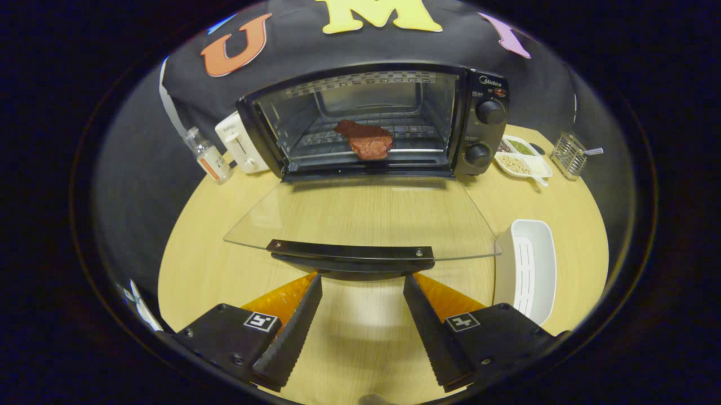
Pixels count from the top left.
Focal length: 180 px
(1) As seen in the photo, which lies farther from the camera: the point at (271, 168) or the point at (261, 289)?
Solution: point at (271, 168)
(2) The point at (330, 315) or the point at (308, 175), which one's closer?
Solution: point at (330, 315)
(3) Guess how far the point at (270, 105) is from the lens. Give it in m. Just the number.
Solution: 0.197
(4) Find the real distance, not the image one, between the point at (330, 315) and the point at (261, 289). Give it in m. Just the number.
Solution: 0.102
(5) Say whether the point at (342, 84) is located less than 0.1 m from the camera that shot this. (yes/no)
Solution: no
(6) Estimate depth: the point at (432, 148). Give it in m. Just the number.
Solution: 0.246
